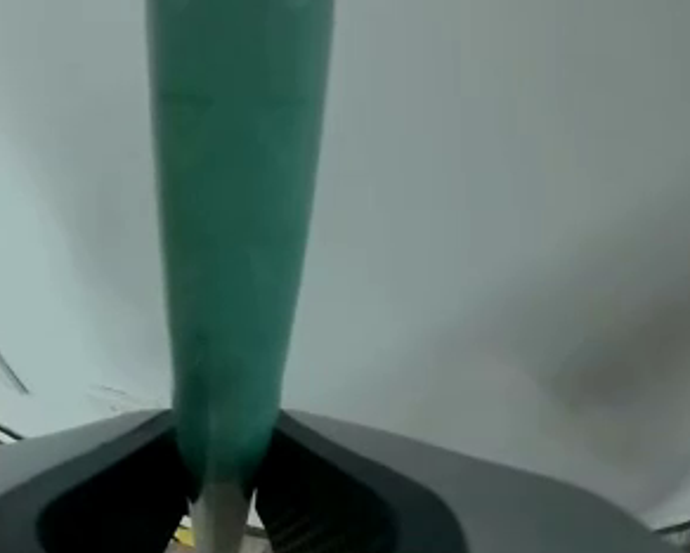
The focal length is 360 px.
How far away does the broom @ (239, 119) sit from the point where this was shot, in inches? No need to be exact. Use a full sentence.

The camera sees the broom @ (239, 119) at a depth of 2 inches.

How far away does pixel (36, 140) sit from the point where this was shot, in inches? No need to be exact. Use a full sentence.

The camera sees pixel (36, 140) at a depth of 6 inches.

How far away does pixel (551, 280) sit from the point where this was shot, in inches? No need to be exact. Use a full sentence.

The camera sees pixel (551, 280) at a depth of 7 inches.

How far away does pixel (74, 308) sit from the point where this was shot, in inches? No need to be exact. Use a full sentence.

The camera sees pixel (74, 308) at a depth of 9 inches.

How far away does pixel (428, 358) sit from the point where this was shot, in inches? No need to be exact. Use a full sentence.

The camera sees pixel (428, 358) at a depth of 9 inches.

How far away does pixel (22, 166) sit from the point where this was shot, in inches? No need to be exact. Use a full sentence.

The camera sees pixel (22, 166) at a depth of 6 inches.

